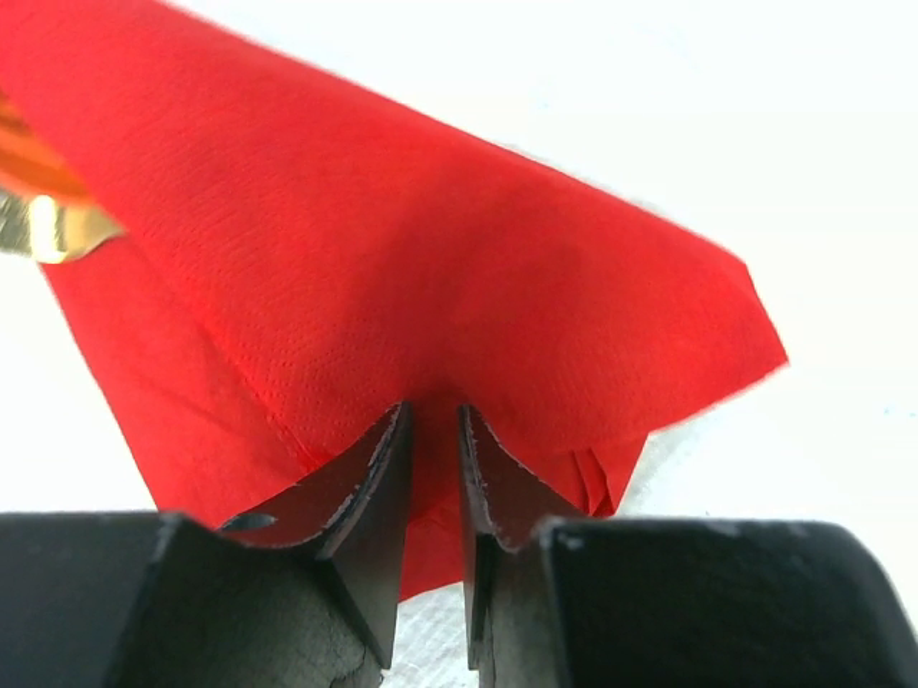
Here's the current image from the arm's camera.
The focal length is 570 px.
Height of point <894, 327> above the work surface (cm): 0.0
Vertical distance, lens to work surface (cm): 14.9
